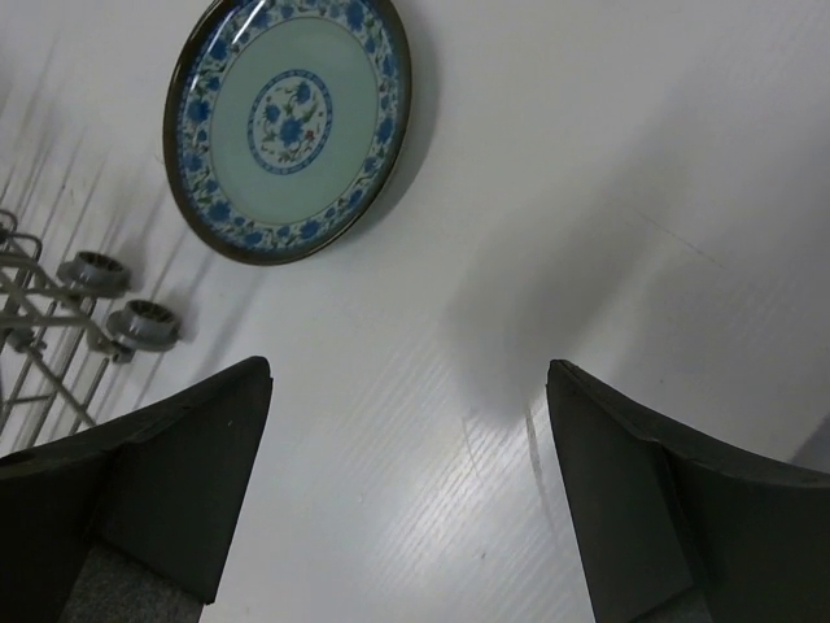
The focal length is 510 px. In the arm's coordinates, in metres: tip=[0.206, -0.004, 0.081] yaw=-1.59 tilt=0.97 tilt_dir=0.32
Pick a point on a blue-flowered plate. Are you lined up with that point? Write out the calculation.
Blue-flowered plate: pixel (287, 113)
Going straight down, the gripper lands at: (492, 356)
Offset right in the picture ≈ -0.108 m
Offset up in the picture ≈ 0.122 m
Picture right, in the arm's axes = (cos(yaw), sin(yaw)) = (cos(-1.59), sin(-1.59)) = (-0.019, -1.000)
Picture up, in the arm's axes = (-sin(yaw), cos(yaw)) = (1.000, -0.019)
Move = offset right * picture right + offset up * picture up = -0.108 * (-0.019, -1.000) + 0.122 * (1.000, -0.019) = (0.124, 0.106) m
Goal = tip + move = (0.206, -0.004) + (0.124, 0.106) = (0.330, 0.102) m
Length of the move = sqrt(0.124^2 + 0.106^2) = 0.163 m
Lined up (within 0.02 m)? 0.163 >= 0.02, so no
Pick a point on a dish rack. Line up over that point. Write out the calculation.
Dish rack: pixel (44, 308)
Going straight down, the gripper lands at: (492, 356)
Offset right in the picture ≈ -0.270 m
Offset up in the picture ≈ 0.023 m
Picture right, in the arm's axes = (cos(yaw), sin(yaw)) = (cos(-1.59), sin(-1.59)) = (-0.019, -1.000)
Picture up, in the arm's axes = (-sin(yaw), cos(yaw)) = (1.000, -0.019)
Move = offset right * picture right + offset up * picture up = -0.270 * (-0.019, -1.000) + 0.023 * (1.000, -0.019) = (0.028, 0.270) m
Goal = tip + move = (0.206, -0.004) + (0.028, 0.270) = (0.234, 0.266) m
Length of the move = sqrt(0.028^2 + 0.270^2) = 0.271 m
Lined up before moving (within 0.02 m)? 0.271 >= 0.02, so no
